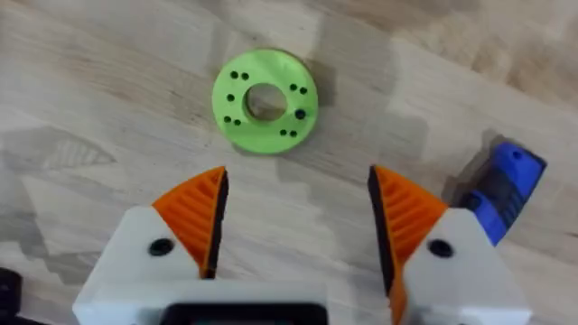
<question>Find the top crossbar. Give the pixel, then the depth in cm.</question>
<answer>I can't see the top crossbar here.</answer>
<question>Please report the distance between the lens and the point at (495, 97).</question>
<answer>28.7 cm</answer>
<question>How far is the green disc from me, looking through this camera?</question>
<answer>28.9 cm</answer>
